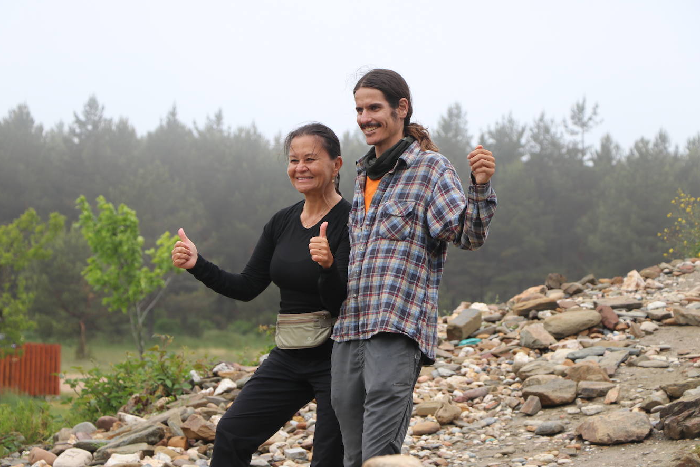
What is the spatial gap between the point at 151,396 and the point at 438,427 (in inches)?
112

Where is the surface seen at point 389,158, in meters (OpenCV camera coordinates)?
(0.16, -0.31, 2.87)

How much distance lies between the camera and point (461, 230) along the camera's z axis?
2.67 m

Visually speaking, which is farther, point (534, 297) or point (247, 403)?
point (534, 297)

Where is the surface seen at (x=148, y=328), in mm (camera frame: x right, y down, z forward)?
(-9426, 4441, 32925)

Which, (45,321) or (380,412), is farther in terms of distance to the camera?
(45,321)

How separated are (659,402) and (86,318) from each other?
1170 inches

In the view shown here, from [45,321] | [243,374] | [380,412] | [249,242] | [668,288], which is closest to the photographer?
[380,412]

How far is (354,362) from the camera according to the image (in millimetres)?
2767

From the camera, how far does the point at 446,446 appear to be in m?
5.48

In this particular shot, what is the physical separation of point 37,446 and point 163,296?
28470 mm

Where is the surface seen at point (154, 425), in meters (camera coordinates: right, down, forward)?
(-1.53, 1.51, 5.52)

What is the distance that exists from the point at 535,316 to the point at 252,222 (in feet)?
96.2

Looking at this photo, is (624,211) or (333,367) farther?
(624,211)

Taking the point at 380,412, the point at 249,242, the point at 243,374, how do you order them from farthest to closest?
the point at 249,242, the point at 243,374, the point at 380,412

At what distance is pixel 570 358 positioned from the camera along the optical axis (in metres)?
6.90

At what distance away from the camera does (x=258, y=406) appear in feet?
10.1

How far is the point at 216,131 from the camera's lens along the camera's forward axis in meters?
46.8

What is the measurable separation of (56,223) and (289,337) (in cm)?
1924

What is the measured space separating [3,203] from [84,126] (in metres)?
8.45

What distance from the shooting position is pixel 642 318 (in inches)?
305

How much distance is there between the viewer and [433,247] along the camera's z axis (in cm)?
283

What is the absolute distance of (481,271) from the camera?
33.1 m
